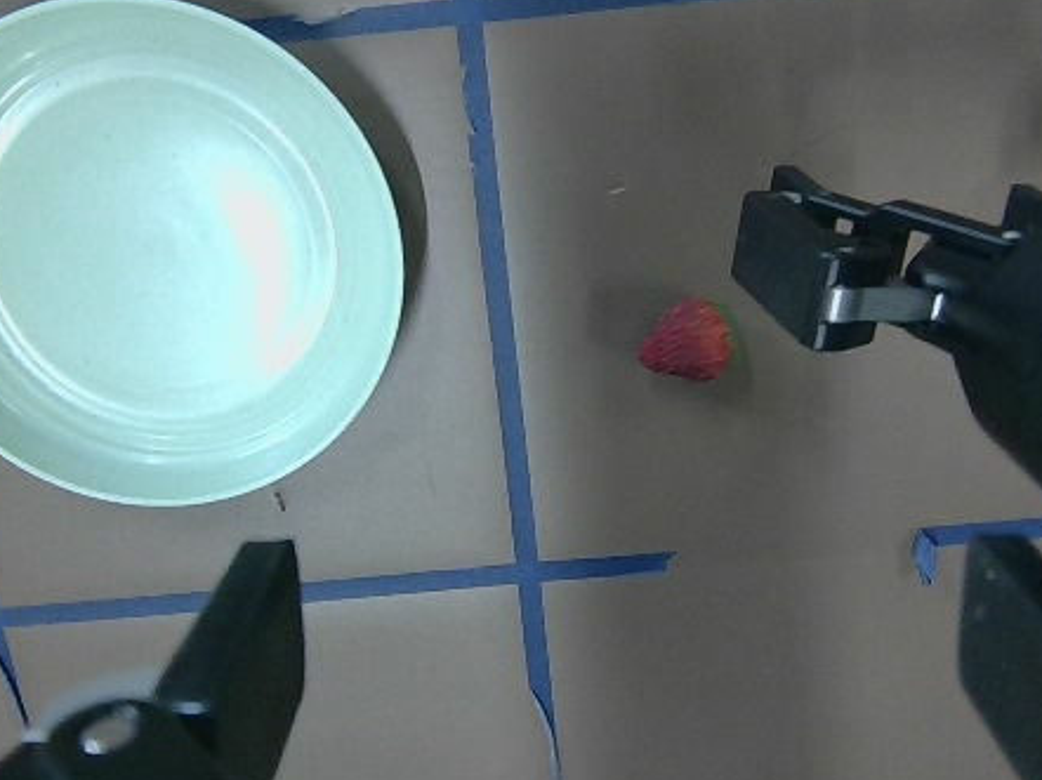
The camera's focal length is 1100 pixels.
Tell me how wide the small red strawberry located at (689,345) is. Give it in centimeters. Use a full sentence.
The width of the small red strawberry located at (689,345) is 3.3 centimeters.
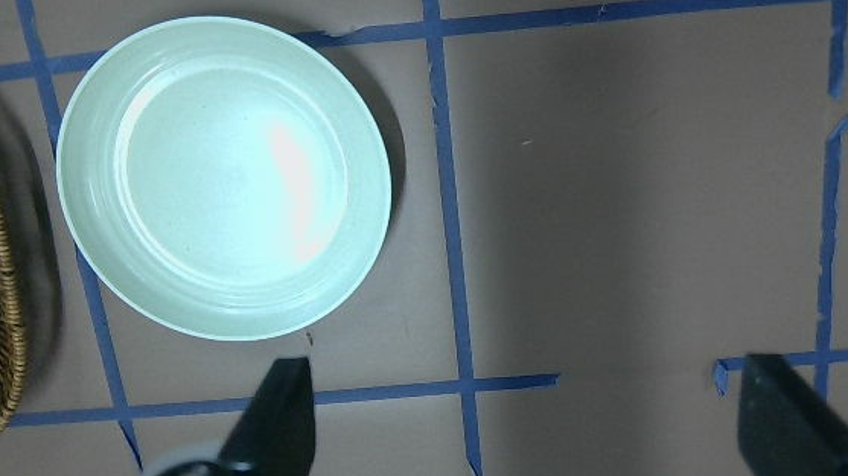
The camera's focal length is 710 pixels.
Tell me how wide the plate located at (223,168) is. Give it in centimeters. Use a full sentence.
The width of the plate located at (223,168) is 19.5 centimeters.
